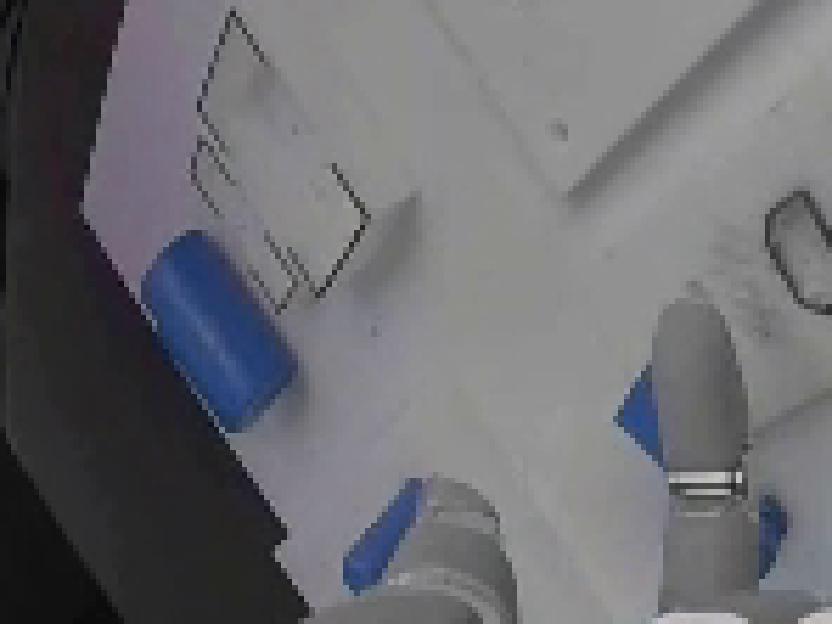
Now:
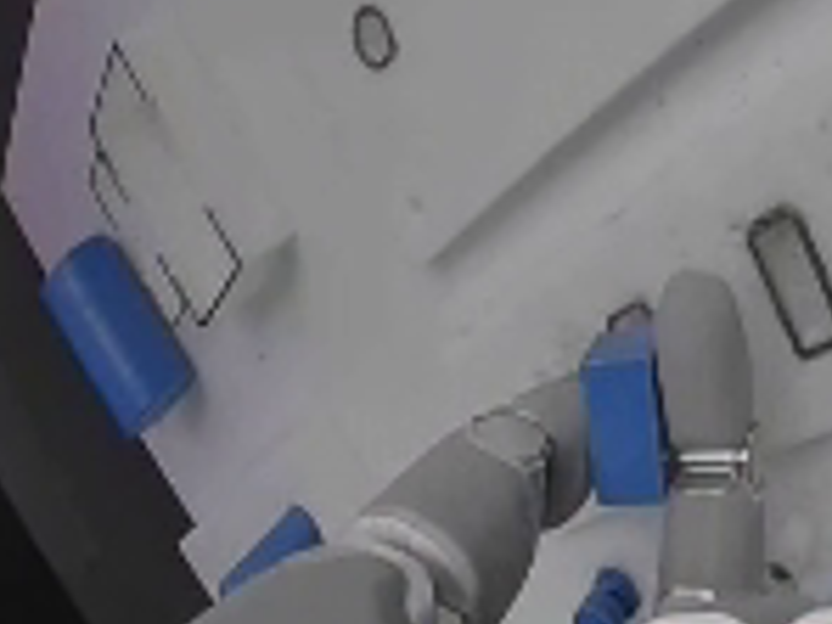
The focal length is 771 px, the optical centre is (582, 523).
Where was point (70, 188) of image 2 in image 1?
[164, 189]
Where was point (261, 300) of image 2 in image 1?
[374, 271]
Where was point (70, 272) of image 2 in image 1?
[166, 272]
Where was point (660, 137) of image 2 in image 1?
[812, 33]
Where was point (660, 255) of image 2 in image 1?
[820, 140]
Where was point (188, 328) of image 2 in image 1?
[296, 310]
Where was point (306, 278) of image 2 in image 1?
[430, 235]
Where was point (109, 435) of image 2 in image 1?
[202, 445]
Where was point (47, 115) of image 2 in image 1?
[137, 117]
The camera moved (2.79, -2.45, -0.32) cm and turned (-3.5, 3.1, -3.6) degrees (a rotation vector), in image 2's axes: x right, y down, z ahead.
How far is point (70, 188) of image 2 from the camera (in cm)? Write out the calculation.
In image 1: (164, 189)
Lens distortion: too large to triangulate
Depth ≈ 24.1 cm
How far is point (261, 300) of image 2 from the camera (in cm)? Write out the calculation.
In image 1: (374, 271)
Lens distortion: too large to triangulate
Depth ≈ 21.6 cm
